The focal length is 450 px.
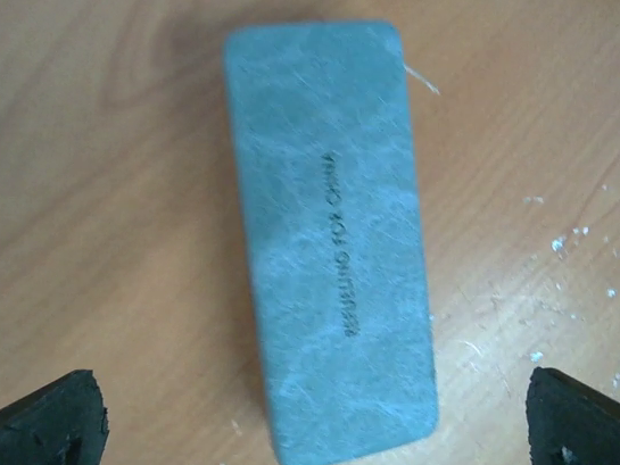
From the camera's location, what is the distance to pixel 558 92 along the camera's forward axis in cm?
21.4

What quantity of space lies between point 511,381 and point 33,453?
20.5 cm

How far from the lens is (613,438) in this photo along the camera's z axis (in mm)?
67

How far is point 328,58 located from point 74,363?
0.151 meters

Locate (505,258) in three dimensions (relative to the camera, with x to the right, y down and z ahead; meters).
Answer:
(0.093, 0.012, 0.211)

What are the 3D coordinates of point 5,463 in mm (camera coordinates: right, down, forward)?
(-45, 34, 65)

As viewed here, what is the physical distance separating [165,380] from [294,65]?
0.133 meters

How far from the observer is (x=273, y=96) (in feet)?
0.498

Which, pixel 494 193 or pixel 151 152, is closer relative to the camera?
pixel 151 152

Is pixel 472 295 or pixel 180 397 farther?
pixel 472 295

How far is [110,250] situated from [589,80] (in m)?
0.236

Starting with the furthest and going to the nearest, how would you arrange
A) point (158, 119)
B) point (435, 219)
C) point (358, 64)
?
point (435, 219) > point (158, 119) > point (358, 64)

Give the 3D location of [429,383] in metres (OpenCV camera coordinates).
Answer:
(0.046, 0.058, 0.170)

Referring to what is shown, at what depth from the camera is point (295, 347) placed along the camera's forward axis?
0.156m

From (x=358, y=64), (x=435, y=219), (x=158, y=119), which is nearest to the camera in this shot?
(x=358, y=64)

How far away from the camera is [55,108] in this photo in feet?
0.556

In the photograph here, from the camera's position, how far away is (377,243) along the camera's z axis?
0.530 ft

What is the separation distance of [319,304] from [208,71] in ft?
0.341

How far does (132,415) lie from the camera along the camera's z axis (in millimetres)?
179

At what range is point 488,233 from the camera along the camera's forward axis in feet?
0.686

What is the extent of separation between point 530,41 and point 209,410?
8.77 inches

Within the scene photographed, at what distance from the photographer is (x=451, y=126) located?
0.667ft
